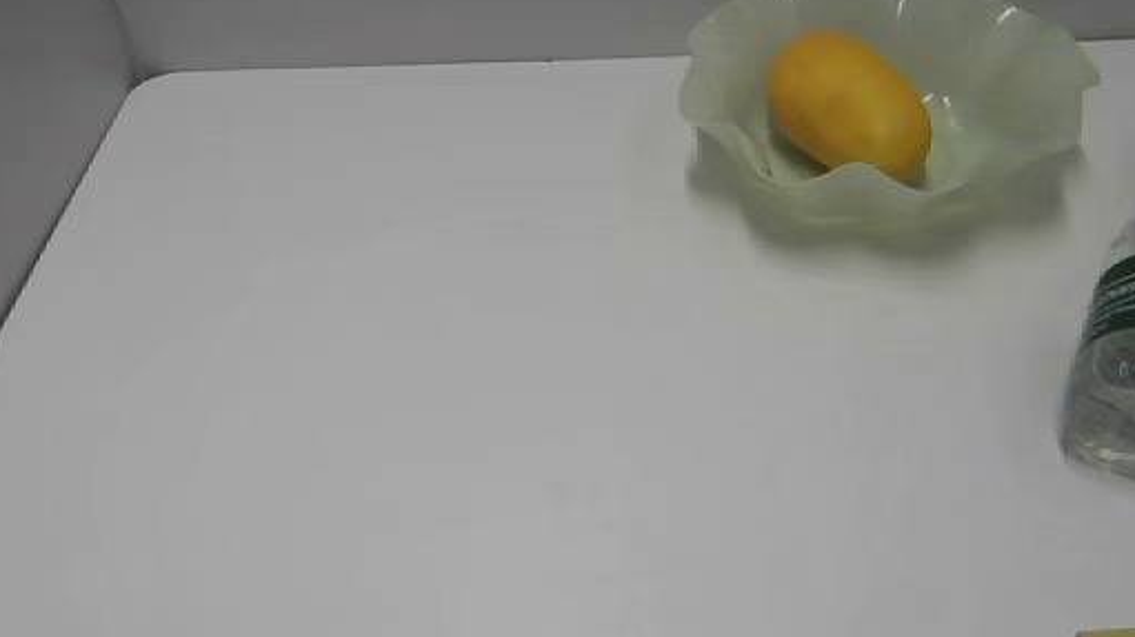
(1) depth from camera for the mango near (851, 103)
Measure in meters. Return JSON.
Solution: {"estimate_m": 0.556}
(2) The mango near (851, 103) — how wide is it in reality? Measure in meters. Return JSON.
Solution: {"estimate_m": 0.061}
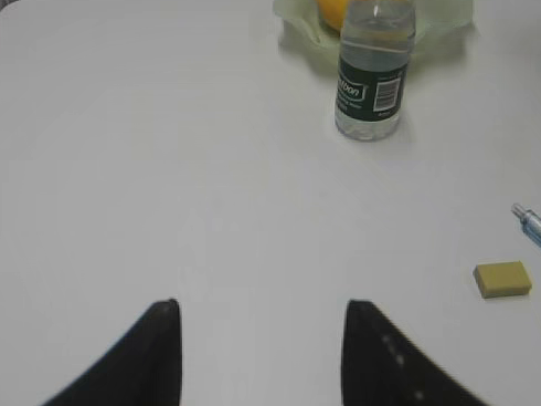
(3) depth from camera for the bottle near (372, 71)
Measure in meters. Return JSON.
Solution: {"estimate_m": 0.437}
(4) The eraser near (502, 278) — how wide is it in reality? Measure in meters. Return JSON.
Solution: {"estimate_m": 0.025}
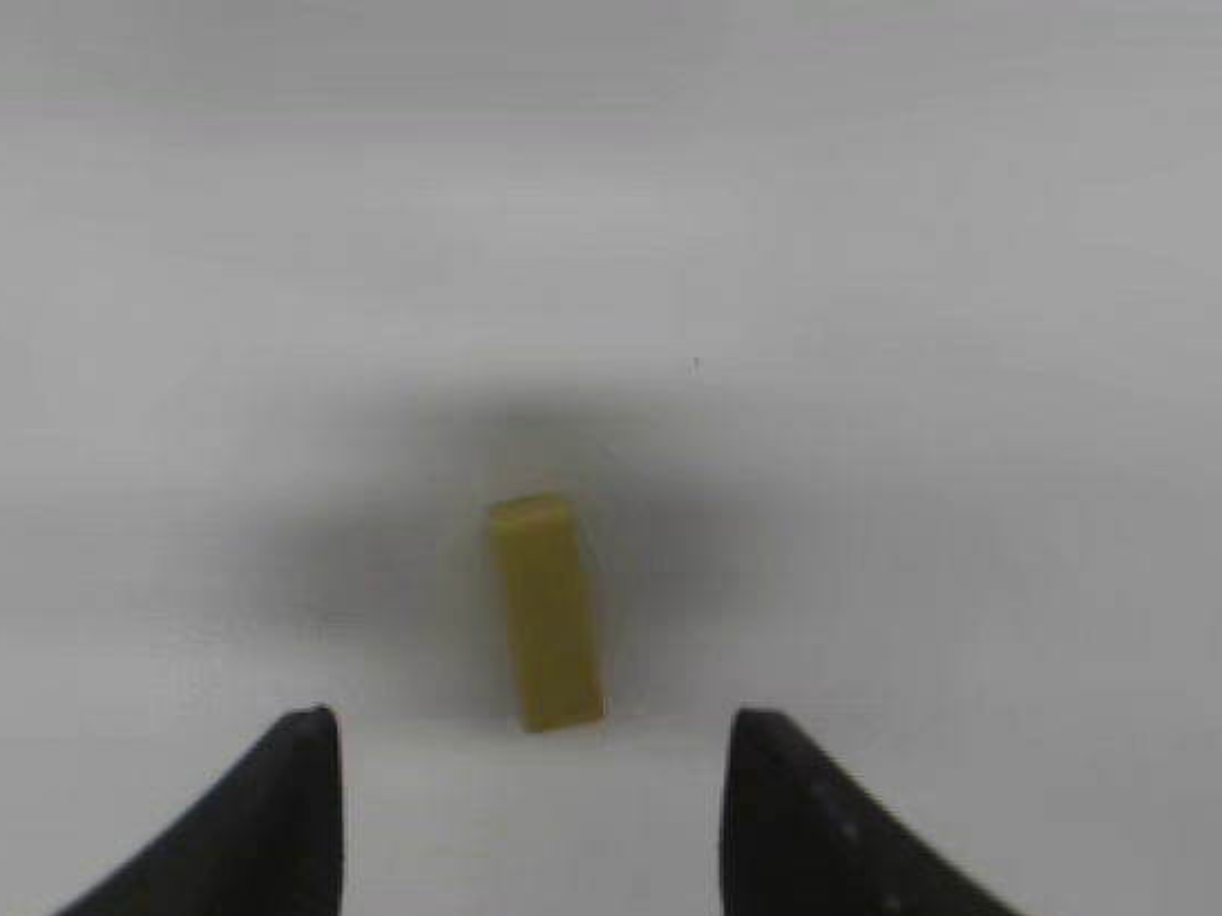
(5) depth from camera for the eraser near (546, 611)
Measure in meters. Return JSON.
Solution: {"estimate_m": 0.163}
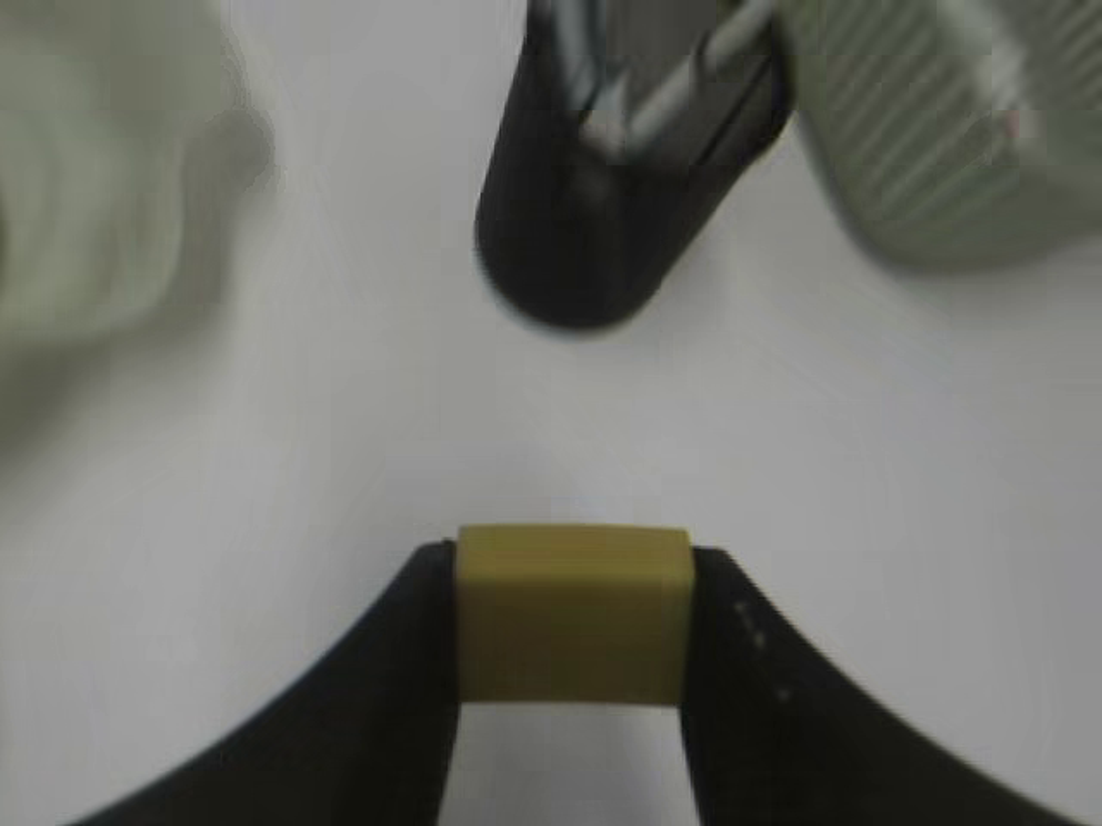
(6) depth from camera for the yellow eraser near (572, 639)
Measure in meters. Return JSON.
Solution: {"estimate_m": 0.107}
